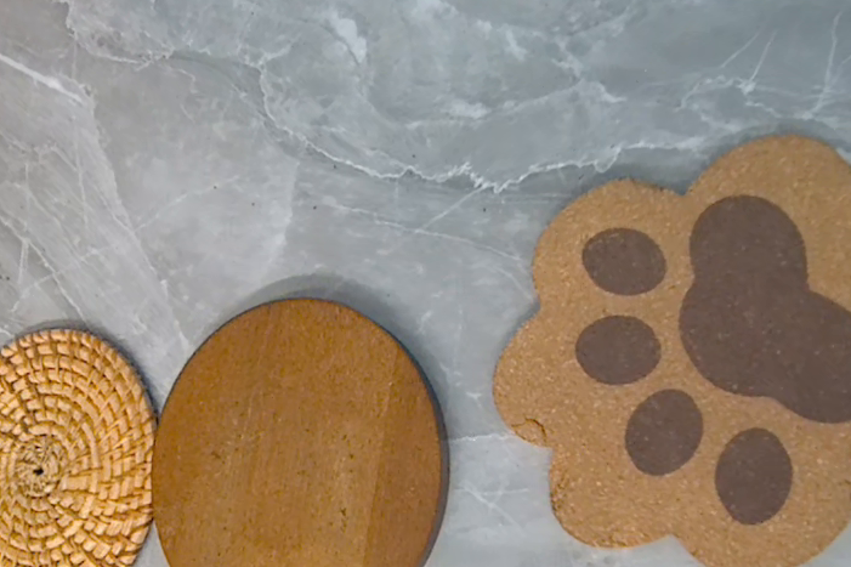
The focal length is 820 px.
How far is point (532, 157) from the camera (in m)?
0.275
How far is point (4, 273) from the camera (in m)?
0.350
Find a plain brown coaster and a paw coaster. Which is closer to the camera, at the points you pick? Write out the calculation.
Plain brown coaster: pixel (296, 435), depth ~ 27.8 cm
Paw coaster: pixel (749, 339), depth ~ 23.7 cm
Compare the depths: 23.7 < 27.8
Closer: paw coaster
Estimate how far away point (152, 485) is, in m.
0.295
